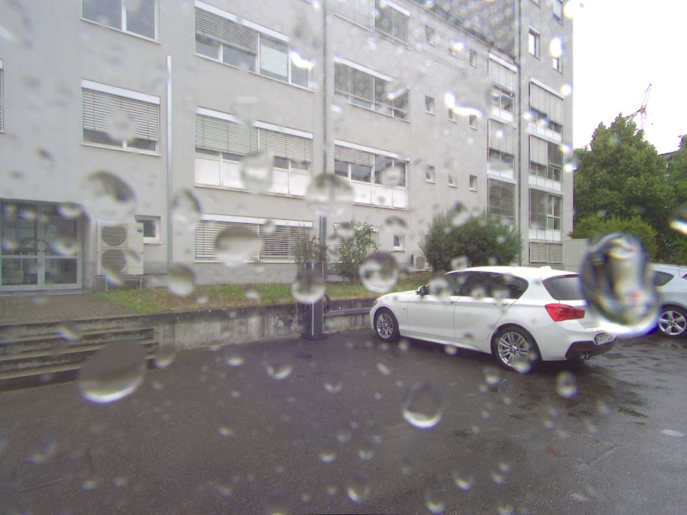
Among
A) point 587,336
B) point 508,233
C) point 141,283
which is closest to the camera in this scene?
point 587,336

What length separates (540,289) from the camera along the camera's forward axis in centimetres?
583

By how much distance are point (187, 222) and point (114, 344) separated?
6903mm

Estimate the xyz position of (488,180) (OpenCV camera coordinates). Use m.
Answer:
(7.70, -3.96, 22.45)

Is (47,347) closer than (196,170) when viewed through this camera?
Yes

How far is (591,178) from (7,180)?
39.1 meters

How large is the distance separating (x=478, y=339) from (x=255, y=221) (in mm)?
9270

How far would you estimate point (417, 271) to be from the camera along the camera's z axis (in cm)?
1813

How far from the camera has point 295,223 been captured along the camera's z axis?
48.7 feet

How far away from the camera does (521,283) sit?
5.94 meters

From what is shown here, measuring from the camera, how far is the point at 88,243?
1145cm

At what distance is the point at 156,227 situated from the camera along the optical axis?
12.1m

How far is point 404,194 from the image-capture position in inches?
730

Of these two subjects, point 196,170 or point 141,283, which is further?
point 196,170

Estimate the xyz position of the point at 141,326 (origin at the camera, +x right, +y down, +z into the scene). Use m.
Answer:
(-3.14, 1.03, 6.53)

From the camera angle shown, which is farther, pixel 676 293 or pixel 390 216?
pixel 390 216

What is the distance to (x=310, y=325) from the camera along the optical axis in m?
8.15

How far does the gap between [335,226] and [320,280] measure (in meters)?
7.94

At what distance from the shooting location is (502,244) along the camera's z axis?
1405 cm

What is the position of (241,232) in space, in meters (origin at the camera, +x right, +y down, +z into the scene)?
(-3.29, -0.76, 13.60)

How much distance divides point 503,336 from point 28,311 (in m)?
7.35

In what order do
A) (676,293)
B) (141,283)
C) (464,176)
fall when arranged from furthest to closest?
(464,176)
(141,283)
(676,293)

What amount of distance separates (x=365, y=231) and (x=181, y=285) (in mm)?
6031
